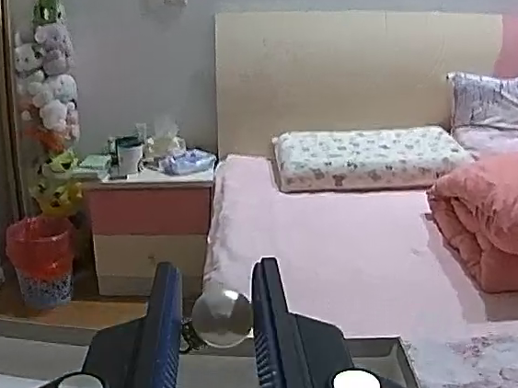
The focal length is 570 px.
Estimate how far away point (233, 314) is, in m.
0.12
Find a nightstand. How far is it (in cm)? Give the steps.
Location: (149, 217)
Edge pixels: (146, 293), (148, 169)
Size in the image = sqrt((148 - 146)**2 + (293 - 169)**2) = 124 px
Real size ~ 46.7 cm
Distance from the camera = focal length * real size / size in the image = 570 * 46.7 / 124 = 214.7 cm
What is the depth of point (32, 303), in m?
1.97
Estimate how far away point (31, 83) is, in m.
2.09
